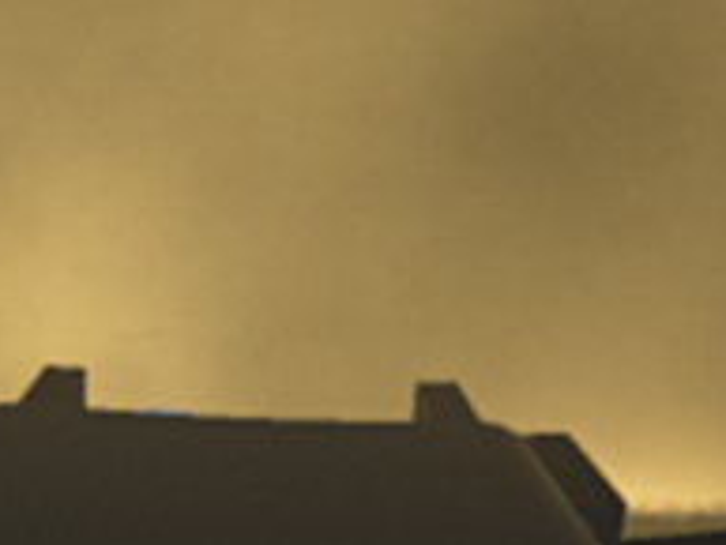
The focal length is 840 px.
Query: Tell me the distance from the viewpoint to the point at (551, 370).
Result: Around 26.5 cm
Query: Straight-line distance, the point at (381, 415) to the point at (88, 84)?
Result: Around 14.0 cm
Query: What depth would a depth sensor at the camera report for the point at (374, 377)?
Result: Around 25.0 cm
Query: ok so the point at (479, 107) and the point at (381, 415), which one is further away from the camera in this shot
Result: The point at (479, 107)
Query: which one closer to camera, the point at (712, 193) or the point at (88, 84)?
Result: The point at (88, 84)
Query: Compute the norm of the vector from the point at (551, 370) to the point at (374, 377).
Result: Around 5.9 cm
